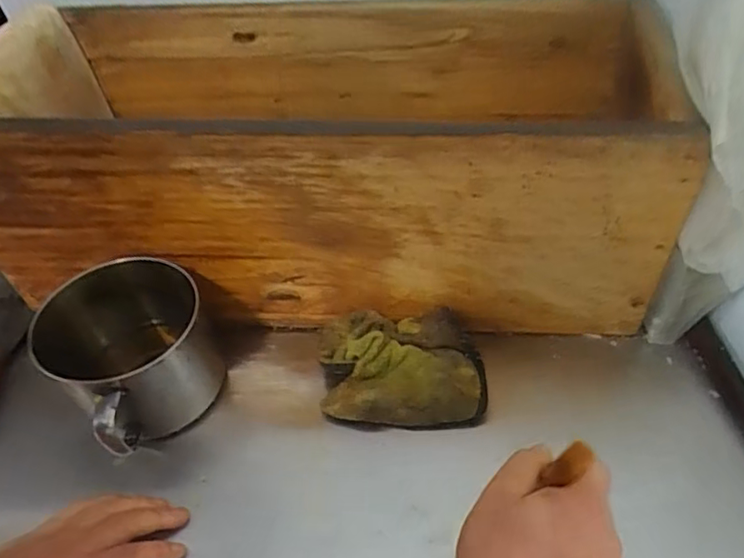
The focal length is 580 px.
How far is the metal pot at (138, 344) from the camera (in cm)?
53.3
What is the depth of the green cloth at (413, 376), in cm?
55.3
